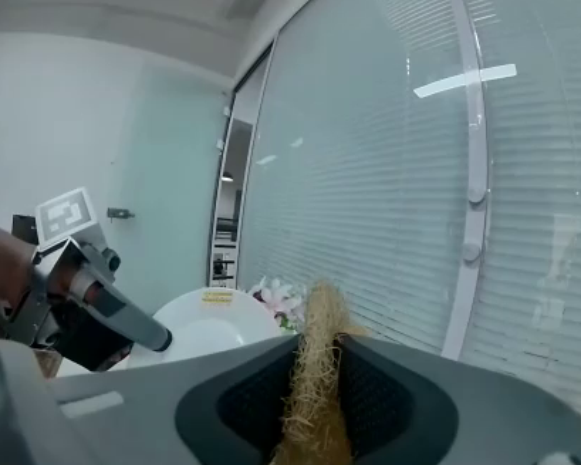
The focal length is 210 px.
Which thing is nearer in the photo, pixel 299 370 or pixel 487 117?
pixel 299 370

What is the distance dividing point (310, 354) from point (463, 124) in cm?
46.4

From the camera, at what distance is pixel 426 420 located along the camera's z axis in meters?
0.037

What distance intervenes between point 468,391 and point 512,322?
350 millimetres

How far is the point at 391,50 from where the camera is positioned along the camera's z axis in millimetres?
441

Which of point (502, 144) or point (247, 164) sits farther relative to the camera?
point (247, 164)

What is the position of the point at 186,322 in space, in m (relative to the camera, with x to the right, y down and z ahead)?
(-0.102, 0.086, 0.194)

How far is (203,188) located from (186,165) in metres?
0.258

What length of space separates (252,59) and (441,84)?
178.1cm

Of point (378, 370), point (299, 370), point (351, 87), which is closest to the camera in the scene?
point (378, 370)

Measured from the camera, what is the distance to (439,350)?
1.039 feet

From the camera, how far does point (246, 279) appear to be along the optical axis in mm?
1111

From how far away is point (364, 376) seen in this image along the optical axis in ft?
0.233

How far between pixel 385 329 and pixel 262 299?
0.932 ft

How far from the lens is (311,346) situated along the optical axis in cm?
9.0

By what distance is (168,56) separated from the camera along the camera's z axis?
1606mm

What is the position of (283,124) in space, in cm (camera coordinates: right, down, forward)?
(-4.1, -48.3, 90.7)

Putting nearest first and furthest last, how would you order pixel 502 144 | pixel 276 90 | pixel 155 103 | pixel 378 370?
1. pixel 378 370
2. pixel 502 144
3. pixel 276 90
4. pixel 155 103

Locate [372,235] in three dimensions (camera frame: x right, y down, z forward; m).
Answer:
(0.194, 0.007, 0.482)

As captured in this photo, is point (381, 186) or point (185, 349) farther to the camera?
point (381, 186)

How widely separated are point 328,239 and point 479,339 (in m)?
0.440

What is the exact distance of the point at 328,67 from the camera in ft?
2.201

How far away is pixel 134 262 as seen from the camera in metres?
1.677
